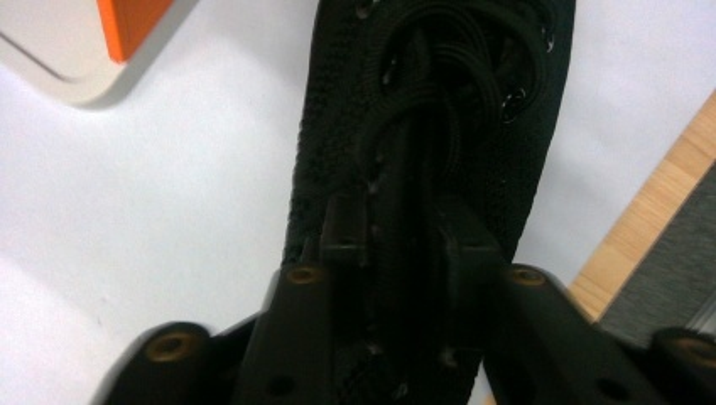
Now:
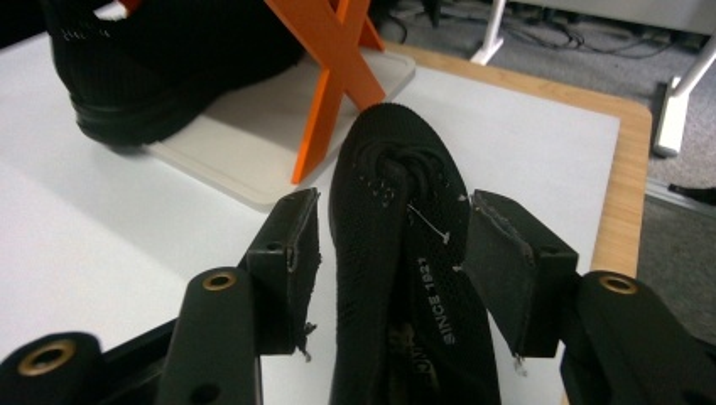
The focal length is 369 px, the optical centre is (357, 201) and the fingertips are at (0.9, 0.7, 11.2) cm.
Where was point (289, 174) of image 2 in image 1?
[101, 40]
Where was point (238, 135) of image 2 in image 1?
out of view
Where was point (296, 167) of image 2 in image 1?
[105, 26]
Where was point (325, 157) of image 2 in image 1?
[170, 7]
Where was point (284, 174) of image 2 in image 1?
[91, 40]
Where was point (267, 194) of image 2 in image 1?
[71, 81]
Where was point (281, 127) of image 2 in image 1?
out of view
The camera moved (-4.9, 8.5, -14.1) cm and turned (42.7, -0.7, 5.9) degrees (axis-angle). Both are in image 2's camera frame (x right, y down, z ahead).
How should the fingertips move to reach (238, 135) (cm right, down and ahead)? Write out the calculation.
Match in image 1: out of view, so can't triangulate
Depth ≈ 34.1 cm
Right of the camera = (x - centre x) · depth / focal length = (238 - 357) · 34.1 / 369 = -11.0 cm
Down from the camera = (y - centre y) · depth / focal length = (135 - 201) · 34.1 / 369 = -6.1 cm
Offset = (right, down, depth) - fingertips = (-11.0, -6.1, 34.1) - (0.9, 0.7, 11.2) = (-11.9, -6.8, 22.9) cm
If I closed now, would that point be between the fingertips? no
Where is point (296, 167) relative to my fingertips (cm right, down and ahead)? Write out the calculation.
Match in image 1: (105, 26)
Lens distortion: small
Without the rotation = (105, 26) rotated by (-42.7, 0.7, -5.9) degrees = (118, 342)
Parallax in x = 118 - 296 = -178 px
Pixels from centre = 118 - 357 = -239 px
Depth = (focal length · move right - pixels from centre · move ahead) / parallax = (369 · (-4.9) - (-239) · (-14.1)) / (-178) = (-1808.1 - 3369.9) / (-178) = -5178 / (-178) = 29.1 cm
Right of the camera = (x - centre x) · depth / focal length = (296 - 357) · 29.1 / 369 = -4.8 cm
Down from the camera = (y - centre y) · depth / focal length = (167 - 201) · 29.1 / 369 = -2.7 cm
Offset = (right, down, depth) - fingertips = (-4.8, -2.7, 29.1) - (0.9, 0.7, 11.2) = (-5.7, -3.4, 17.9) cm
If I closed now, would that point be between the fingertips? no
